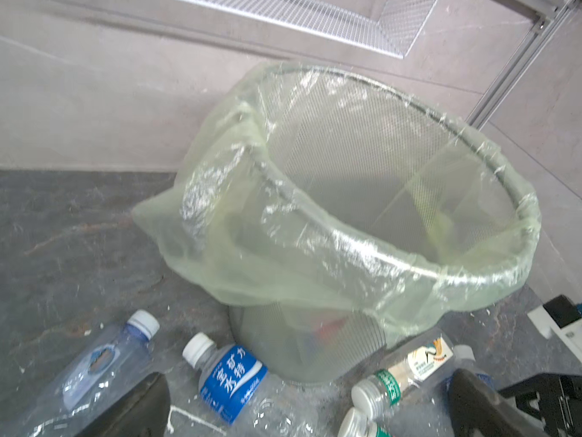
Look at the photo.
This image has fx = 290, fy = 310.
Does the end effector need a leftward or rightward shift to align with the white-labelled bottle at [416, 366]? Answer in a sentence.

Aligning the TCP with the white-labelled bottle at [416, 366] requires a shift to the right.

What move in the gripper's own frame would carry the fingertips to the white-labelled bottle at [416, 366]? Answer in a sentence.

The fingertips will meet the white-labelled bottle at [416, 366] after a gripper-frame move of 14.3 cm to the right, 23.3 cm down and 19.7 cm forward.

